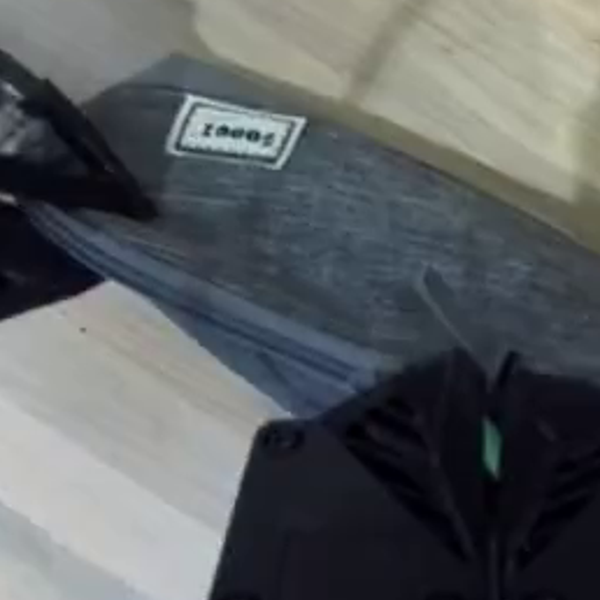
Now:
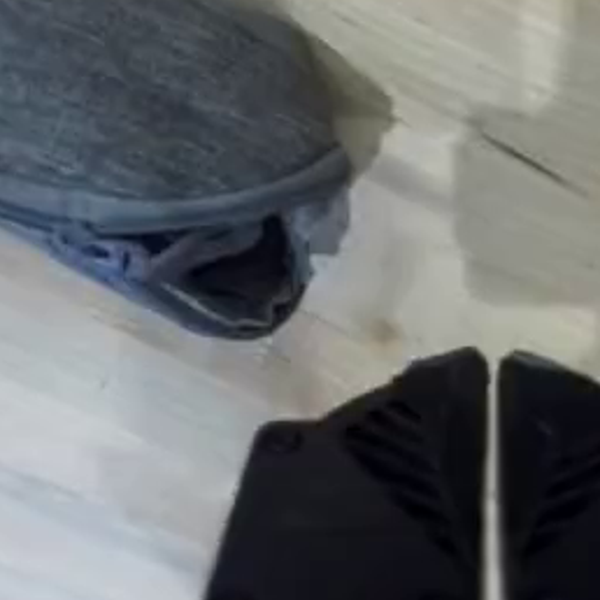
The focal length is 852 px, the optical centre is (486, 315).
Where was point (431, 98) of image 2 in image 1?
out of view
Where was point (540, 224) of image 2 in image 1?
out of view
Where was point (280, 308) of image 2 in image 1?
out of view
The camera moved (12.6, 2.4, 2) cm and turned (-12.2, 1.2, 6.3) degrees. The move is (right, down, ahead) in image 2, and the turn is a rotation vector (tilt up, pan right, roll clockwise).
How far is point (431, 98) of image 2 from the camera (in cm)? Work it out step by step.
In image 1: out of view, so can't triangulate
Depth ≈ 27.0 cm
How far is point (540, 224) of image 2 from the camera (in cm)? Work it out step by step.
In image 1: out of view, so can't triangulate
Depth ≈ 28.9 cm
